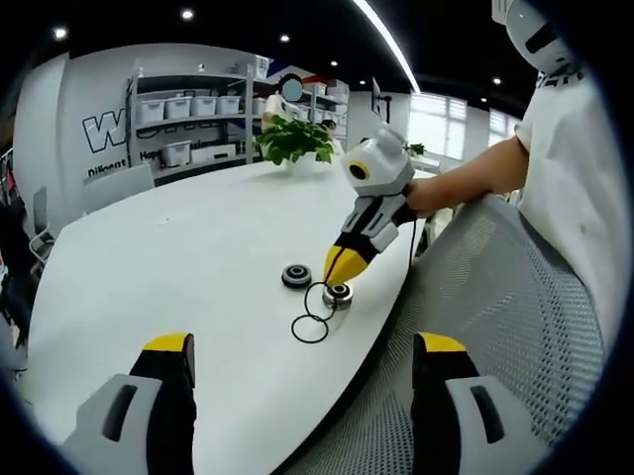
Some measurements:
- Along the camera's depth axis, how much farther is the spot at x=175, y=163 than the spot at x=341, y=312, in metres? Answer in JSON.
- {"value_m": 1.6}
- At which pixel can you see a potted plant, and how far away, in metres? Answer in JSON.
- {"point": [292, 139], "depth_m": 0.8}
